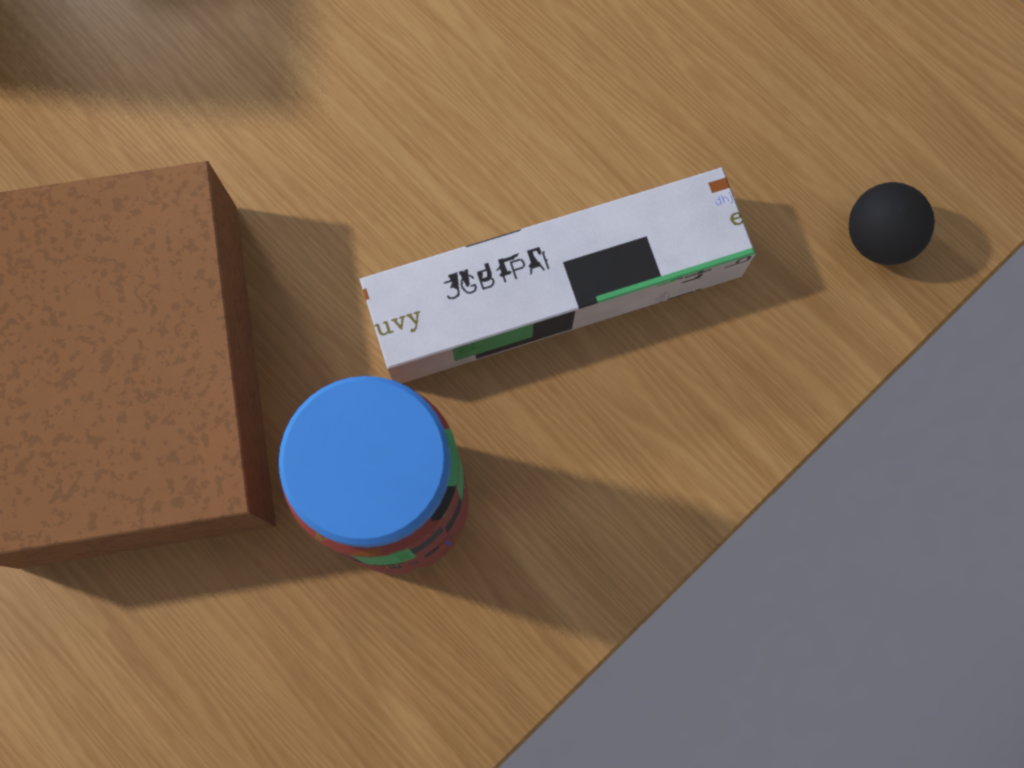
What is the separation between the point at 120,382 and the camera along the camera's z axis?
52.6cm

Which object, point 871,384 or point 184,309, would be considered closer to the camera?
point 184,309

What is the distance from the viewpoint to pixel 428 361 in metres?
0.563

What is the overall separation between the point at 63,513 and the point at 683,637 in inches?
33.33

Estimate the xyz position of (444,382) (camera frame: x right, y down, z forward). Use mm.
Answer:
(-33, -1, 588)

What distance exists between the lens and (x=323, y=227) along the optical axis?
1.985ft

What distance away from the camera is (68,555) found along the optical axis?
1.807 ft

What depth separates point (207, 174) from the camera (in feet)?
1.793

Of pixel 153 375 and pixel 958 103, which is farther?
pixel 958 103

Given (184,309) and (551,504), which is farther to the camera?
(551,504)

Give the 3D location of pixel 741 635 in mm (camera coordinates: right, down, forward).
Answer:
(237, 259, 1249)

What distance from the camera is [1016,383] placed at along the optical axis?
4.284 ft

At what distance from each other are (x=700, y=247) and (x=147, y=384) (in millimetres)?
257

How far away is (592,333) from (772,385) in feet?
0.298

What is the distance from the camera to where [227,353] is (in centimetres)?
52.9

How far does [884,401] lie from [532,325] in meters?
0.839

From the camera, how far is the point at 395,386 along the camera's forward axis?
1.462 ft
